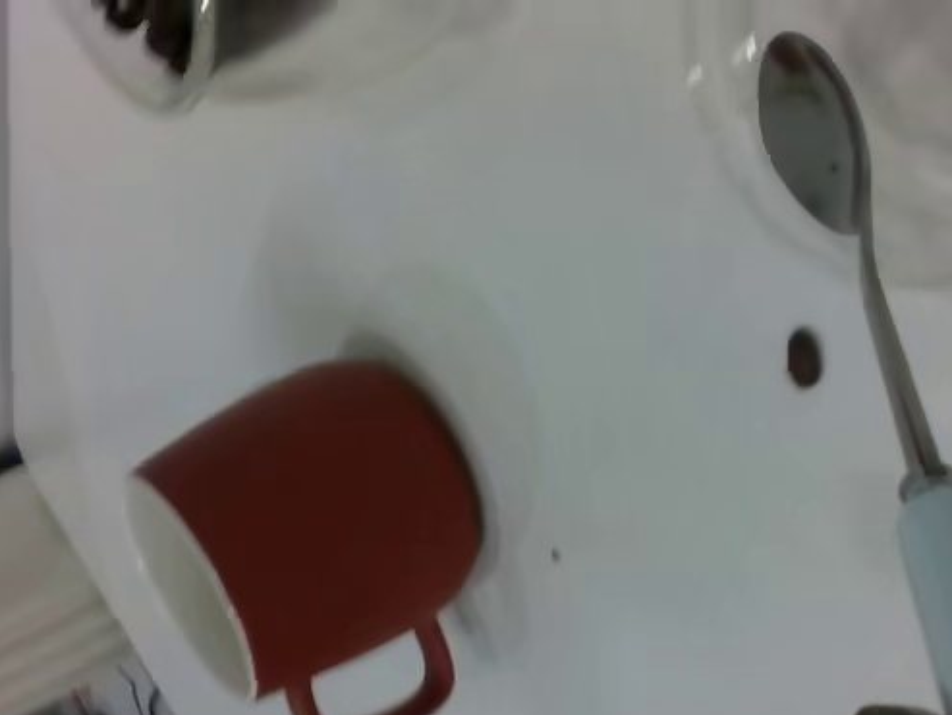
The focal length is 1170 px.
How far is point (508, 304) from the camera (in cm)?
32.0
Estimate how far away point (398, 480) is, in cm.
35.6
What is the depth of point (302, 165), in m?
0.378
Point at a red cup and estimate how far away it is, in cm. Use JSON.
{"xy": [306, 526], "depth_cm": 34.0}
